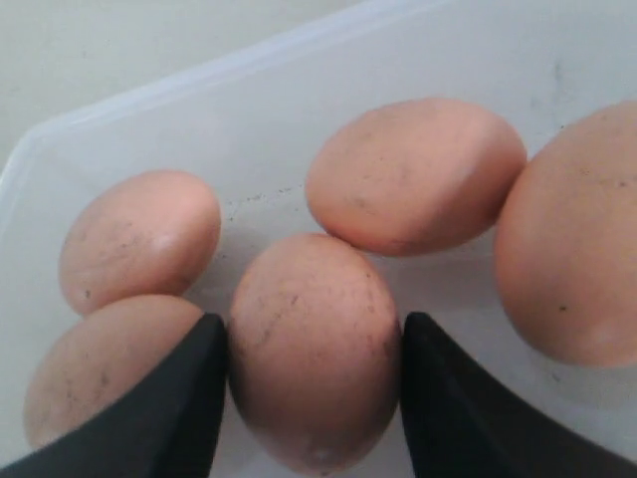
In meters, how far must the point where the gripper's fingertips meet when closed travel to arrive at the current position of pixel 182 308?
0.039

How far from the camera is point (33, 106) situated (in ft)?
1.057

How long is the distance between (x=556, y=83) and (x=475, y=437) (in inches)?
4.99

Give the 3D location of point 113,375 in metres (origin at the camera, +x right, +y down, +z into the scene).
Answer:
(-0.049, 0.038, 0.120)

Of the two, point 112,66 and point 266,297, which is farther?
point 112,66

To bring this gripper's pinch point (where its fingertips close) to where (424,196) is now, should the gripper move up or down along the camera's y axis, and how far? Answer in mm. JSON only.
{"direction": "up", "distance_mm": 37}

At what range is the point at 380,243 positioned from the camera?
117mm

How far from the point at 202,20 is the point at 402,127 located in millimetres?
208

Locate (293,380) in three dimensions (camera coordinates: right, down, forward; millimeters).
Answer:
(-5, 32, 96)

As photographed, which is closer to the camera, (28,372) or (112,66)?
(28,372)

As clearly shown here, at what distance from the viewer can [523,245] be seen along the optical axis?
93 millimetres

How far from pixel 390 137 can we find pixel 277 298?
45 millimetres

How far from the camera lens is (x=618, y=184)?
86 millimetres

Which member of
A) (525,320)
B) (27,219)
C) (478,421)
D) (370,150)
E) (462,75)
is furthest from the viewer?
(27,219)

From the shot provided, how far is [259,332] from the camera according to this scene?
0.334 ft

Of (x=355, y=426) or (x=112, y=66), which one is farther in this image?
(x=112, y=66)

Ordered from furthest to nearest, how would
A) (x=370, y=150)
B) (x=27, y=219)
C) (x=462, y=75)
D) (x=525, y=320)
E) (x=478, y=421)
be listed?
1. (x=27, y=219)
2. (x=462, y=75)
3. (x=370, y=150)
4. (x=525, y=320)
5. (x=478, y=421)

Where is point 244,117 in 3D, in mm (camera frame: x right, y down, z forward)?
(-32, -45, 219)

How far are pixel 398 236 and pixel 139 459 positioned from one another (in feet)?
0.227

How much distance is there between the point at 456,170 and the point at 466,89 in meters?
0.077

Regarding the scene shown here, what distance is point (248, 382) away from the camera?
0.102 meters

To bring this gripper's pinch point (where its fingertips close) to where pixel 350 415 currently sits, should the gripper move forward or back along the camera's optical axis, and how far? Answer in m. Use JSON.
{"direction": "back", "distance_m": 0.024}

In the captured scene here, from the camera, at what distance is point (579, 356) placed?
0.088 metres

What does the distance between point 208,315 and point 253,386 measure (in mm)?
23

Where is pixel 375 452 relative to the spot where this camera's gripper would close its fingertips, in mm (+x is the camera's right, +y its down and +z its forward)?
(15, 27, 4)

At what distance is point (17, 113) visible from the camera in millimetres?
328

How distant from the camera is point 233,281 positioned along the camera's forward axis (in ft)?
0.571
